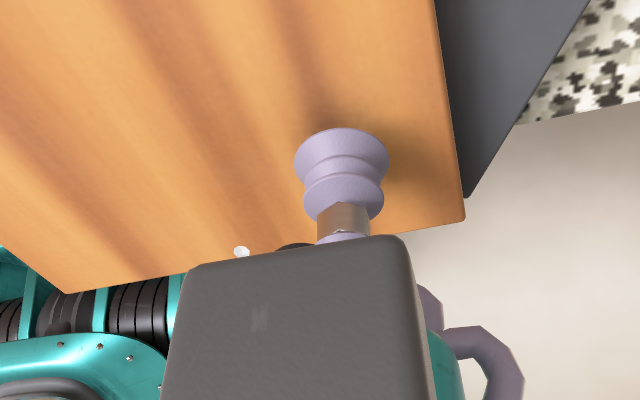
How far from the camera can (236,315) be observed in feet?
0.211

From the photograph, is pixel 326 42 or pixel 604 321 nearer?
pixel 326 42

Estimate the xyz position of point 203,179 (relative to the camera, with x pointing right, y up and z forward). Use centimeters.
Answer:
(-3.6, 0.6, 15.7)

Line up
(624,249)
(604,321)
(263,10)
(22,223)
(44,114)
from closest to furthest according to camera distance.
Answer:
(263,10), (44,114), (22,223), (604,321), (624,249)

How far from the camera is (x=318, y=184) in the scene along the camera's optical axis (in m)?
0.121

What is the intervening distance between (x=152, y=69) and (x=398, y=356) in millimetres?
100

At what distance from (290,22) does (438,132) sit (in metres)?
0.052

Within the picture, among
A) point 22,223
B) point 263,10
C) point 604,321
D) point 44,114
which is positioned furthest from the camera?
point 604,321

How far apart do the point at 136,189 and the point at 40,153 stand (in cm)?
2.8

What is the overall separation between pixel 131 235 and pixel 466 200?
77.8 centimetres

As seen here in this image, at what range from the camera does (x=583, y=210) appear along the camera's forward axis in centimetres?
81.3

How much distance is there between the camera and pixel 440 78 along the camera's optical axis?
0.426 feet

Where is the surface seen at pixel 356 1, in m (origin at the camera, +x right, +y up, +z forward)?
(0.008, 0.044, 0.114)

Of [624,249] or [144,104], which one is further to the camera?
[624,249]

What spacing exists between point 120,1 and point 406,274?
9.2 centimetres

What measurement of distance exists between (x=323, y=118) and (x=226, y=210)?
0.163 ft

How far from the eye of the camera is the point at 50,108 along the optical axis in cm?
13.6

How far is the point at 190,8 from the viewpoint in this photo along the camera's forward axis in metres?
0.115

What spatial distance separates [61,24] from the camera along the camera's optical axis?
118 millimetres

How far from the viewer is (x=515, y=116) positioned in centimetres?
15.7

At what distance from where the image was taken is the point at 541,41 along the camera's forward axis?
0.138 metres

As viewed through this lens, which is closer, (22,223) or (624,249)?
(22,223)

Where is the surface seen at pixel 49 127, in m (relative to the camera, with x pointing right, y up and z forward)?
(-0.074, 0.020, 0.141)
